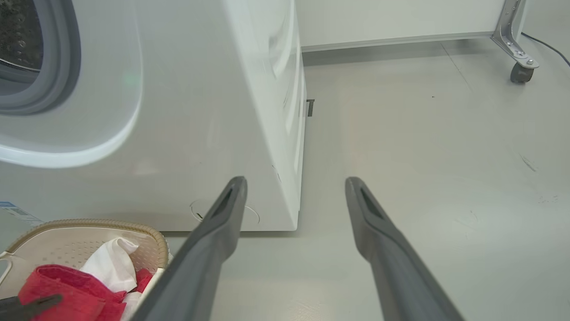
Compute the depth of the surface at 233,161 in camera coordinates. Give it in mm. Around 270 millimetres
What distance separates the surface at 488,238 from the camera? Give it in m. Around 0.341 metres
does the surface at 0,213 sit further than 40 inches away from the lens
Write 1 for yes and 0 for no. 0
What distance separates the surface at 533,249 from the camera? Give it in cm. Around 31.7 centimetres
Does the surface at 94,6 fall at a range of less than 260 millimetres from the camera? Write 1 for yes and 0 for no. 1
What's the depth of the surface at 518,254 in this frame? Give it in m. Around 0.317 metres
